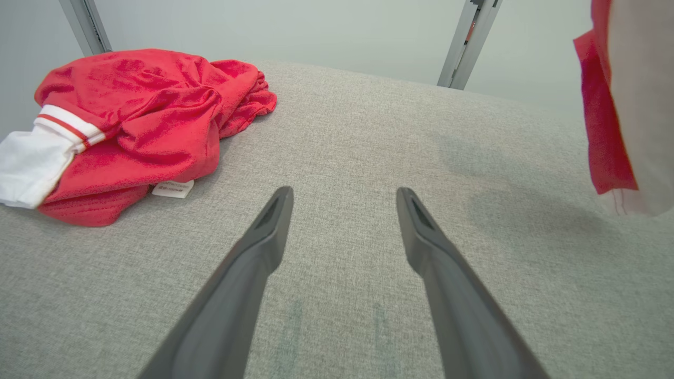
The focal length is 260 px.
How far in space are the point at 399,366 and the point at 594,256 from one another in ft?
0.571

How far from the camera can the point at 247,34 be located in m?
0.661

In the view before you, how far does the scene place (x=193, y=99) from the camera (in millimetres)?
202

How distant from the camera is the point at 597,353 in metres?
0.142

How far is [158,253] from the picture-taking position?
16.1cm

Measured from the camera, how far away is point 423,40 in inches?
24.56

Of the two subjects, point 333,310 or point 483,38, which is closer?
point 333,310

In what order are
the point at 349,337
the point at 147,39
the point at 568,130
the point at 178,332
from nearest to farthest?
the point at 178,332
the point at 349,337
the point at 568,130
the point at 147,39

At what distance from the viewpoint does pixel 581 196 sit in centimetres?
22.8

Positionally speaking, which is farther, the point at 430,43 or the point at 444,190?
the point at 430,43

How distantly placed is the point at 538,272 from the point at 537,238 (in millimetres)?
30

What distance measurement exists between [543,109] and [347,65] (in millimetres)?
462

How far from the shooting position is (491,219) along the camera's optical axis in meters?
0.201

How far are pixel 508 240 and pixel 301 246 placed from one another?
0.500 ft

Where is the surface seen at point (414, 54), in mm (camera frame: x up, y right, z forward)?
(326, 197, 647)

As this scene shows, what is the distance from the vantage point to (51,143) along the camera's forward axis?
0.158 metres

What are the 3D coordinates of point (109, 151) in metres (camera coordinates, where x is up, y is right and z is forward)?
(0.022, -0.160, 0.174)

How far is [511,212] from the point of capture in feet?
0.679

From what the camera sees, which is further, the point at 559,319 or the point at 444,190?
the point at 444,190

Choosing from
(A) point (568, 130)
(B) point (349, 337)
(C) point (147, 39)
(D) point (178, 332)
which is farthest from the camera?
(C) point (147, 39)

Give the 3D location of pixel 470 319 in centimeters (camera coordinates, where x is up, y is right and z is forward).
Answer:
(-3.2, 3.1, 5.8)

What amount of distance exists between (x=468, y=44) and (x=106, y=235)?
29.92 inches

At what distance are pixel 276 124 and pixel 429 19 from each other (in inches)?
21.28
